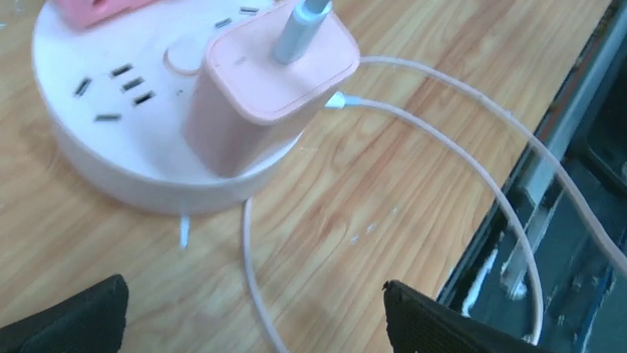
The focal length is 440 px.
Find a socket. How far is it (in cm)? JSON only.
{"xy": [115, 69], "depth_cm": 14.6}
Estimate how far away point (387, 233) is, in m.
0.20
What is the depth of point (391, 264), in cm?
19.3
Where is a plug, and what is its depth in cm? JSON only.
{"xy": [261, 96], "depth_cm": 10.6}
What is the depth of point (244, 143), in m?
0.12
